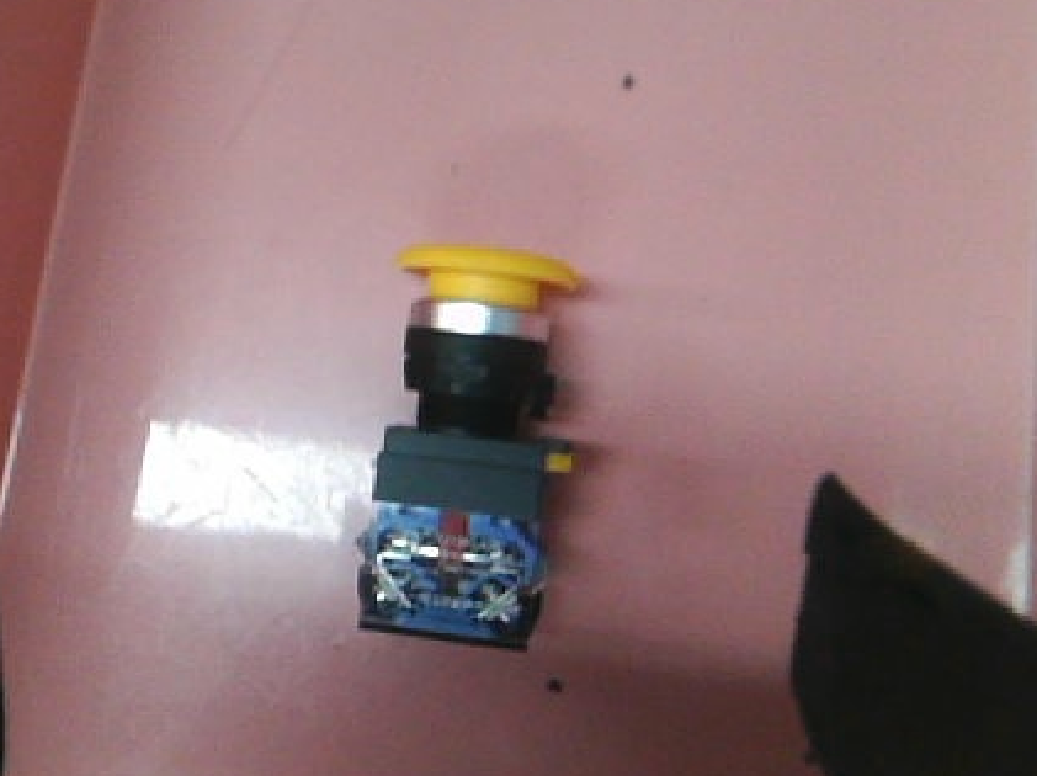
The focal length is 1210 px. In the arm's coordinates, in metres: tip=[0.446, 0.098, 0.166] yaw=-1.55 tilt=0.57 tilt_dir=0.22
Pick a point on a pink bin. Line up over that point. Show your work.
Pink bin: at (693, 50)
Going straight down, the gripper lands at: (469, 577)
Error right in the image ≈ 0.052 m
Error up in the image ≈ 0.112 m
Image right, in the arm's axes = (cos(yaw), sin(yaw)) = (cos(-1.55), sin(-1.55)) = (0.021, -1.000)
Image up, in the arm's axes = (-sin(yaw), cos(yaw)) = (1.000, 0.021)
Move = error right × image right + error up × image up = 0.052 × (0.021, -1.000) + 0.112 × (1.000, 0.021) = (0.113, -0.050) m
Target = tip + move = (0.446, 0.098) + (0.113, -0.050) = (0.559, 0.048) m
Length of the move = √(0.113² + (-0.050)²) = 0.124 m
Already lined up (within 0.02 m)? 0.124 ≥ 0.02, so no
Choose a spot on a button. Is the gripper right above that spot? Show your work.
Button: at (471, 469)
Going straight down, the gripper lands at: (469, 577)
Error right in the image ≈ 0.001 m
Error up in the image ≈ 0.019 m
Image right, in the arm's axes = (cos(yaw), sin(yaw)) = (cos(-1.55), sin(-1.55)) = (0.021, -1.000)
Image up, in the arm's axes = (-sin(yaw), cos(yaw)) = (1.000, 0.021)
Move = error right × image right + error up × image up = 0.001 × (0.021, -1.000) + 0.019 × (1.000, 0.021) = (0.019, -0.001) m
Target = tip + move = (0.446, 0.098) + (0.019, -0.001) = (0.465, 0.097) m
Length of the move = √(0.019² + (-0.001)²) = 0.019 m
Lined up (within 0.02 m)? 0.019 < 0.02, so yes
